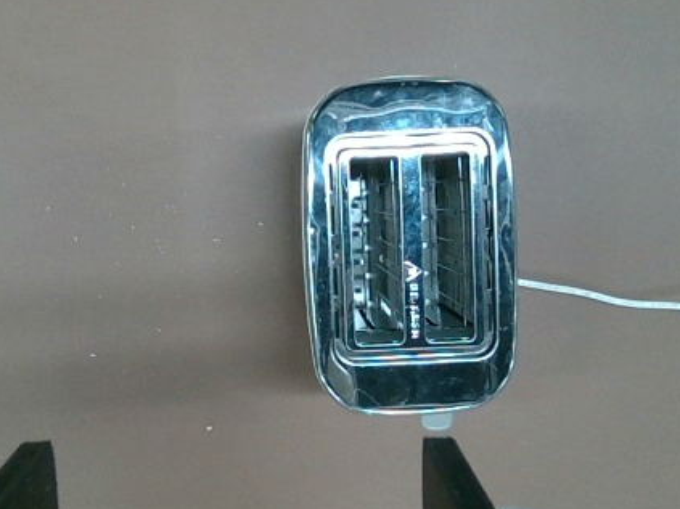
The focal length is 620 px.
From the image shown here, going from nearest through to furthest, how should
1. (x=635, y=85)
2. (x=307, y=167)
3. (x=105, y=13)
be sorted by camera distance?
(x=307, y=167), (x=105, y=13), (x=635, y=85)

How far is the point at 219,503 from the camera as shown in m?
0.651

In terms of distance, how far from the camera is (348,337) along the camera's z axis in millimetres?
463

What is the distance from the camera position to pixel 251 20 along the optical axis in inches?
23.90

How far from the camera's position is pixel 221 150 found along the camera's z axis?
0.616 metres

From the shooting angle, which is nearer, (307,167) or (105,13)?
(307,167)

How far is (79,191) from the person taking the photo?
0.608 m

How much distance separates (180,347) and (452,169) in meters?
0.332

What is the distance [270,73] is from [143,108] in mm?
133

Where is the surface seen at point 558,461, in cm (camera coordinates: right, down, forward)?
(22.4, 21.4, 67.6)

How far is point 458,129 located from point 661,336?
0.370 m

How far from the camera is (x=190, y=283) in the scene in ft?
2.056

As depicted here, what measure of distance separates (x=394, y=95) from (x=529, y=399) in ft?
1.231

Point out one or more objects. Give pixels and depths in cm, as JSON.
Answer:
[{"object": "toaster", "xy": [412, 257], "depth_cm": 45.9}]

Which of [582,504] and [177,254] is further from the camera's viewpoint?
[582,504]

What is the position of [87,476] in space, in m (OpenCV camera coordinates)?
(-0.264, 0.232, 0.637)

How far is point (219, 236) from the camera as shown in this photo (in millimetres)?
625

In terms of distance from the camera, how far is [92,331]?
2.043ft
